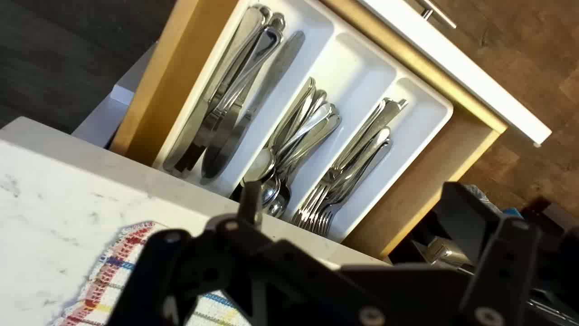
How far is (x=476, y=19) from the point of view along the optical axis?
3.805 ft

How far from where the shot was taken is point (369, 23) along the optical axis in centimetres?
31.2

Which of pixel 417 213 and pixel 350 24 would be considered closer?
pixel 350 24

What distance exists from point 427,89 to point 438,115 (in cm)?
4.3

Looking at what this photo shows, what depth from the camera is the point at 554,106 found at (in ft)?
4.604

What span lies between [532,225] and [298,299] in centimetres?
9.3

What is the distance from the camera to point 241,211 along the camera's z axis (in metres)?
0.128

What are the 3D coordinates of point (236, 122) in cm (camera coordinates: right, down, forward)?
(-6.8, -5.2, 41.1)

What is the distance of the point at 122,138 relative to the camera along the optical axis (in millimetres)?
331

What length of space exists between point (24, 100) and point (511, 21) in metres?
1.655

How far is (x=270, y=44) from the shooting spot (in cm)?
36.6

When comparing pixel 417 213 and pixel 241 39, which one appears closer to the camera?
pixel 241 39

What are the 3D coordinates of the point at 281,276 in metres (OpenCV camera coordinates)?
(-0.003, 0.029, 0.085)

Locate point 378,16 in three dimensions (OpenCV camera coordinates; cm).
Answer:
(7.5, -12.8, 28.8)

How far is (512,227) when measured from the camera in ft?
0.378

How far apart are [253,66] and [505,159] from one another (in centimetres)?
150.9

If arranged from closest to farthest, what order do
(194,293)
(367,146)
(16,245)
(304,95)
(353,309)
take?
(353,309)
(194,293)
(16,245)
(304,95)
(367,146)

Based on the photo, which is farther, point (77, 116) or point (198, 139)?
point (77, 116)

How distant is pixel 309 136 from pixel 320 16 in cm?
14.2

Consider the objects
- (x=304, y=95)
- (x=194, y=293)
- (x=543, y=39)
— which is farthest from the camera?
(x=543, y=39)

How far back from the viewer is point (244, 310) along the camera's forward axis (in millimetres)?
106

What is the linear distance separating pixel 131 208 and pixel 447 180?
377 mm

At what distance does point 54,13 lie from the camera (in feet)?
3.096
